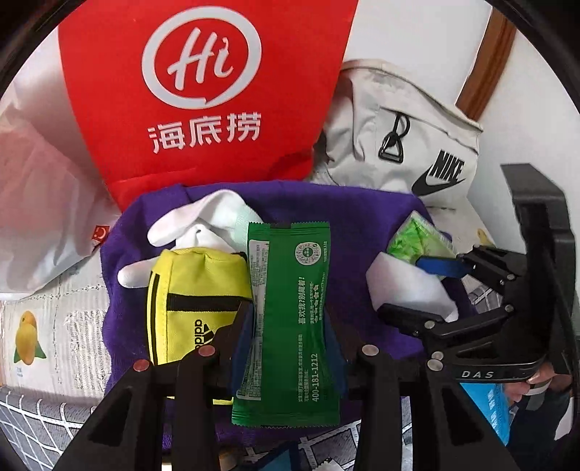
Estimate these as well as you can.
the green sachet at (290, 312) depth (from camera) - 0.116 meters
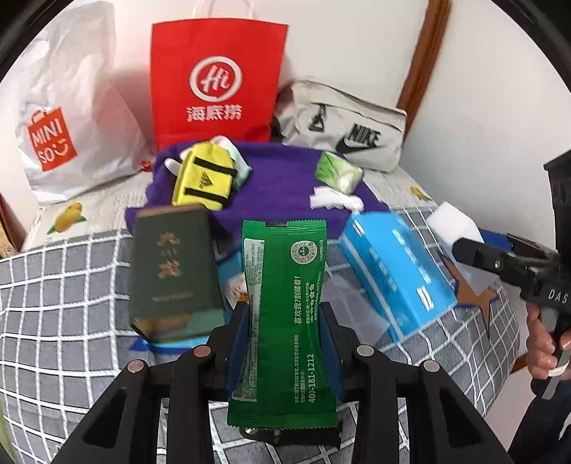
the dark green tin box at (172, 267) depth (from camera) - 0.163 meters
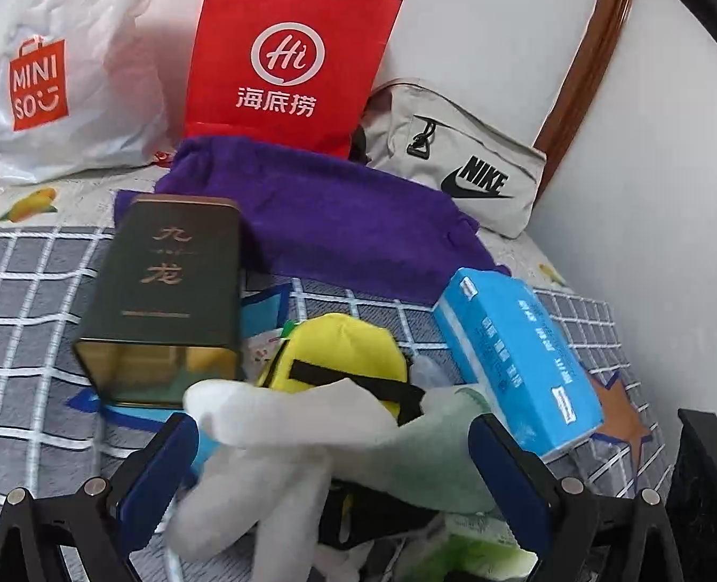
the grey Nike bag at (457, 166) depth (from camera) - 0.435 meters
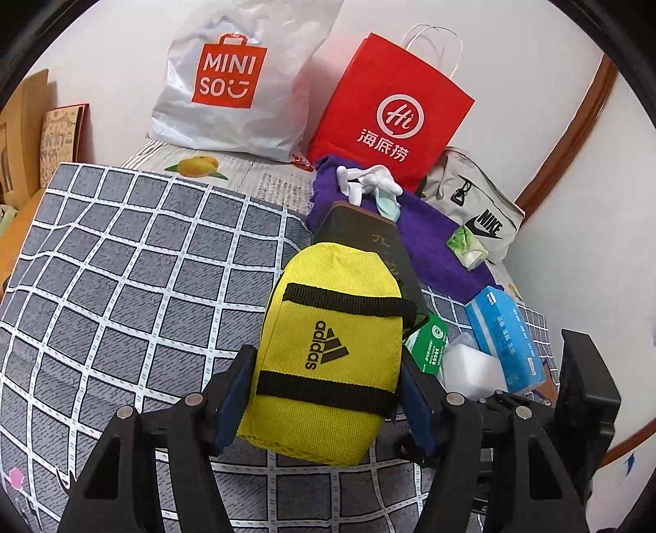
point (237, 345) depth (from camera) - 0.166 meters
